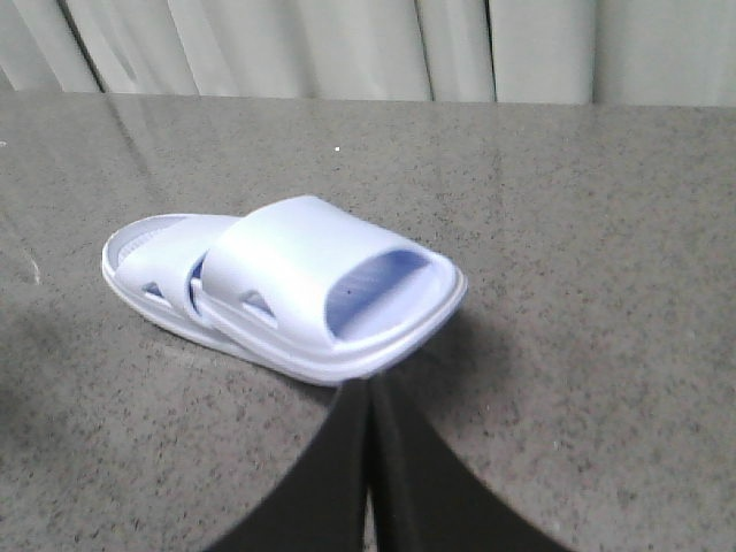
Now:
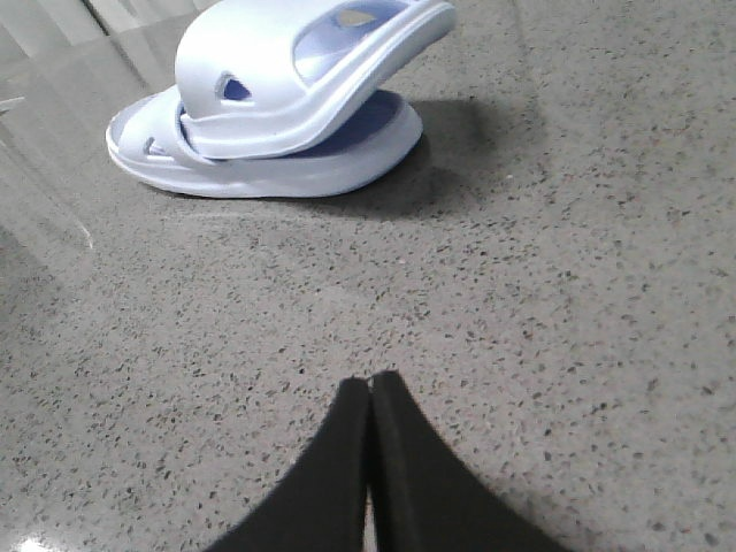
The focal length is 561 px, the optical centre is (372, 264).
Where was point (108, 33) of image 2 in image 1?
[103, 89]
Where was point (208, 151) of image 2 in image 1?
[212, 320]
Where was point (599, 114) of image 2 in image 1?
[567, 360]
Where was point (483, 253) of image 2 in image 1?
hidden
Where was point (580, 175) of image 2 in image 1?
[547, 426]
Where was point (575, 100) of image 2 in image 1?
[548, 336]
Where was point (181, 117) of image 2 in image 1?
[192, 281]
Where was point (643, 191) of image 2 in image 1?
[599, 462]
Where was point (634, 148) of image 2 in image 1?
[595, 411]
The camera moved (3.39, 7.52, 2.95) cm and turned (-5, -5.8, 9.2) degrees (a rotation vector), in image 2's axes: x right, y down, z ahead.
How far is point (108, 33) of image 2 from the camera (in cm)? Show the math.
In image 1: (103, 89)
Lens distortion: small
With the camera's turn undone = (103, 89) rotated by (5, 5.8, -9.2) degrees = (136, 84)
Shift in y = 84 - 33 = 51 px
Pixels from centre = 84 - 264 = -180 px
Depth = (focal length * move down - pixels from centre * move ahead) / shift = (561 * 7.52 - (-180) * 2.95) / 51 = (4218.72 - (-531)) / 51 = 4749.72 / 51 = 93.1 cm
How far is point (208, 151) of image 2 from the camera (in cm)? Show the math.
In image 1: (212, 320)
Lens distortion: small
With the camera's turn undone = (212, 320) rotated by (5, 5.8, -9.2) degrees = (279, 290)
Shift in y = 290 - 151 = 139 px
Pixels from centre = 290 - 264 = 26 px
Depth = (focal length * move down - pixels from centre * move ahead) / shift = (561 * 7.52 - 26 * 2.95) / 139 = (4218.72 - 76.7) / 139 = 4142.02 / 139 = 29.8 cm
